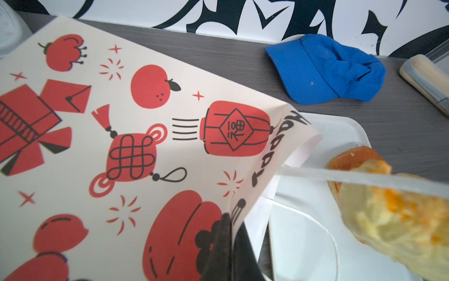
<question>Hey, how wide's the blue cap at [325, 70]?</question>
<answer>14.3cm</answer>
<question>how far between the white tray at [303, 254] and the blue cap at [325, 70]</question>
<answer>30.2cm</answer>
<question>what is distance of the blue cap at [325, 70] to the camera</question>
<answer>31.3cm</answer>
